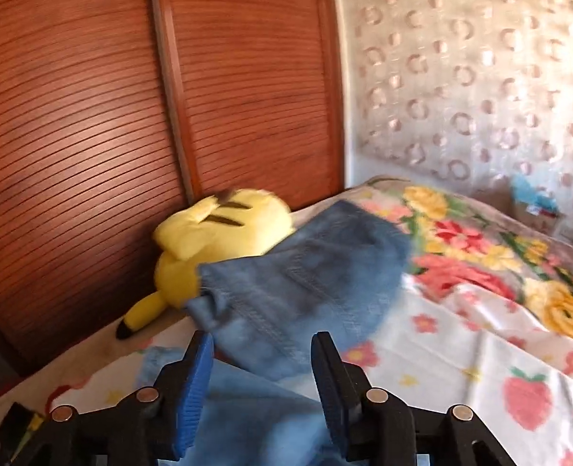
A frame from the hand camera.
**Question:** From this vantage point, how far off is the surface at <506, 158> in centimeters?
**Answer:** roughly 149.5 cm

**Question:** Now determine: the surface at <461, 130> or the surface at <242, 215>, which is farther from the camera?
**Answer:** the surface at <461, 130>

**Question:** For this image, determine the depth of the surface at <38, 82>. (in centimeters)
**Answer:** roughly 46.1 cm

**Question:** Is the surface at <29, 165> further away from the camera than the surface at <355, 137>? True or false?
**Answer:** false

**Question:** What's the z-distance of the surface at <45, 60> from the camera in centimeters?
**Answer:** roughly 45.3 cm

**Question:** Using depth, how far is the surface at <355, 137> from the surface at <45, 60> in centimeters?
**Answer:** roughly 211.8 cm

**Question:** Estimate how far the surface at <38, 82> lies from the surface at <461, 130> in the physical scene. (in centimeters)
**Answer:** roughly 206.7 cm

